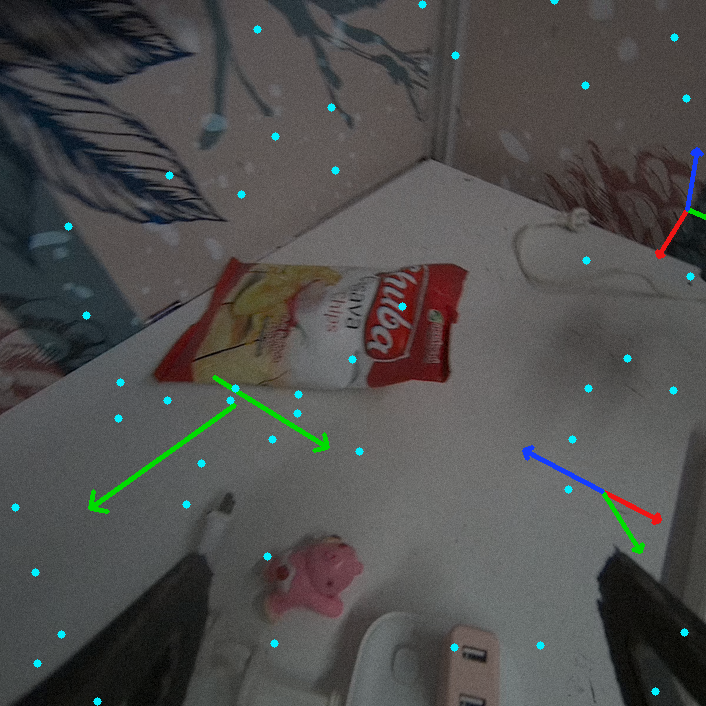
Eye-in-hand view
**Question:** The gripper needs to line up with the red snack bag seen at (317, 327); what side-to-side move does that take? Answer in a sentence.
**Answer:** It comes to 74 mm to the left.

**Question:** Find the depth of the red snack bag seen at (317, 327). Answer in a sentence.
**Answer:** I'd estimate 368 mm.

